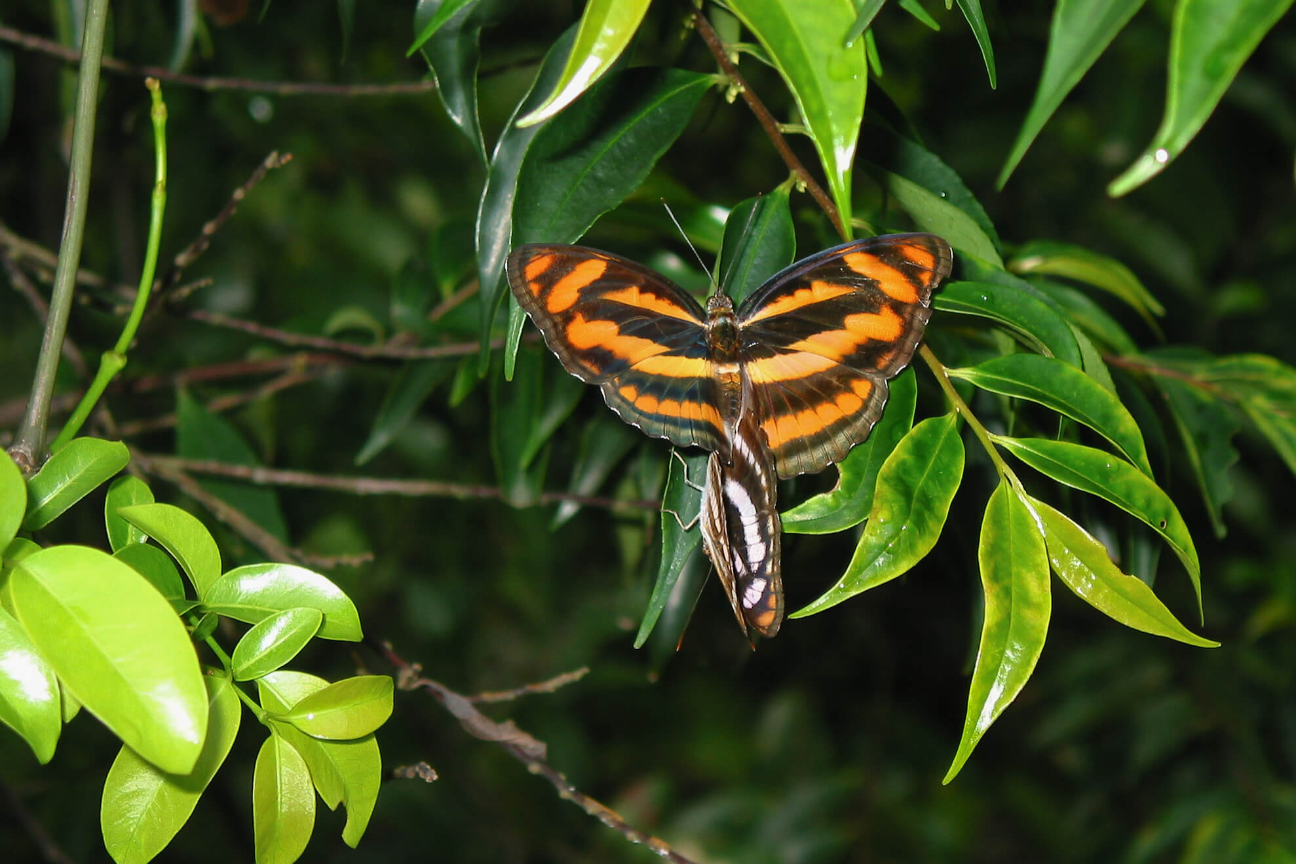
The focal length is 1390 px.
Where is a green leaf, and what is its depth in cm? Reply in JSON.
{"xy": [507, 193], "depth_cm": 17.9}
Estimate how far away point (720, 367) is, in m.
0.212
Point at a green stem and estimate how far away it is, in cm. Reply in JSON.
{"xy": [147, 280], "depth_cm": 18.4}
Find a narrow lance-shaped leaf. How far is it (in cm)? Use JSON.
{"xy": [1006, 614], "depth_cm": 15.9}
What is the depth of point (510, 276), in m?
0.177
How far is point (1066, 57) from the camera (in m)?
0.131
